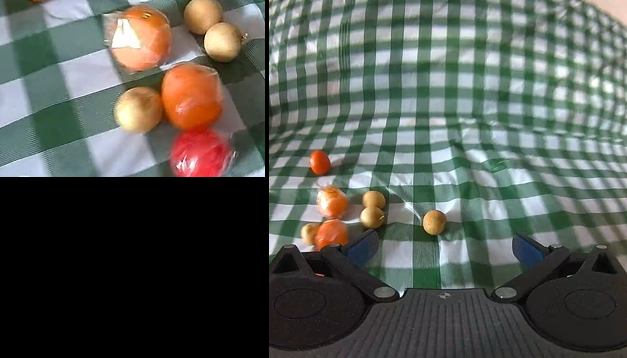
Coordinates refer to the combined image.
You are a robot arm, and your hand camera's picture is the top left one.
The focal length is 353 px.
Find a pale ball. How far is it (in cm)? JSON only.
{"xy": [138, 109], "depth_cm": 18.8}
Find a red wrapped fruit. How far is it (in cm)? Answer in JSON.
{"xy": [200, 158], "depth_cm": 17.3}
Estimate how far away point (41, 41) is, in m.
0.225
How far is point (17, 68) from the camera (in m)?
0.215
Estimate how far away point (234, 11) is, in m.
0.246
